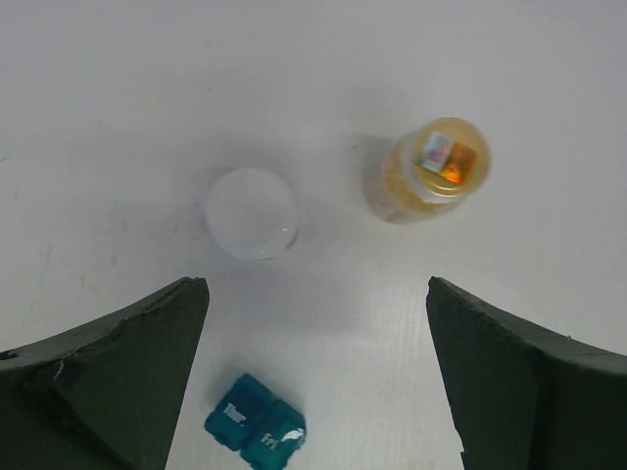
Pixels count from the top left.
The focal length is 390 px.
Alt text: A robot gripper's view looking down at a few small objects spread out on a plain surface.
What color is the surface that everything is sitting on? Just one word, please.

White

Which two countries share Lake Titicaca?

Lake Titicaca is shared by Peru and Bolivia.

left or right of the gripper, the amber bottle located at column 429, row 170?

right

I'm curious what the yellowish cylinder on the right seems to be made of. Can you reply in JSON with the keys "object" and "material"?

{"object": "yellowish cylinder", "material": "translucent plastic or glass"}

Does the TCP fall short of the amber bottle located at column 429, row 170 after 3 cm along its heading? True or false?

true

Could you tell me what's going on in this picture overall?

Two dark gripper fingers reach in from the bottom corners over a plain, pale surface. A few small things are spread out below: a round white object, a yellowish-amber cylinder with a small patch of white and orange on top, and a teal blocky item near the bottom.

